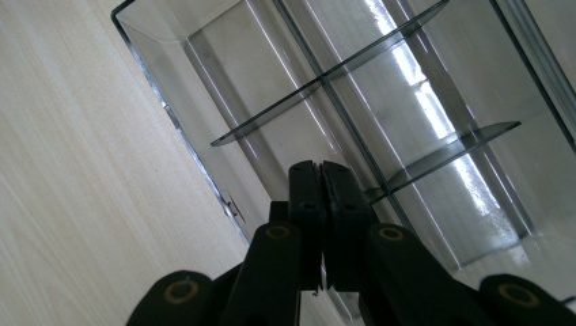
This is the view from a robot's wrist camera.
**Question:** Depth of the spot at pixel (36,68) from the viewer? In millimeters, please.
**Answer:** 173mm

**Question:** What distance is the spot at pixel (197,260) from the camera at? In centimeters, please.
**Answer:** 17.3cm

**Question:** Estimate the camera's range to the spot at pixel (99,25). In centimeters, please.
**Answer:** 16.6cm

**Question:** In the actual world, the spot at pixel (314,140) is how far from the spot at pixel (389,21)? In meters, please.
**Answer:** 0.070m

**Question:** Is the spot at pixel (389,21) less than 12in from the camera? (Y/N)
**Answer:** Y

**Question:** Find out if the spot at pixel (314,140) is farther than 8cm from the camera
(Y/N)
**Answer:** Y

